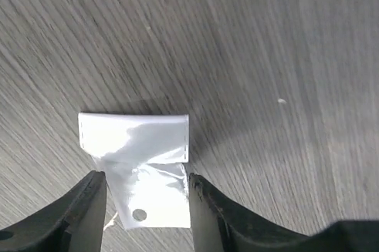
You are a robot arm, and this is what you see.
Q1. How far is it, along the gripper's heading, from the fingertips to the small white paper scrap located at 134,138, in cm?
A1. 1.4 cm.

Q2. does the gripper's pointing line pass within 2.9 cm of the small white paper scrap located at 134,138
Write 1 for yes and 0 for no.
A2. 1

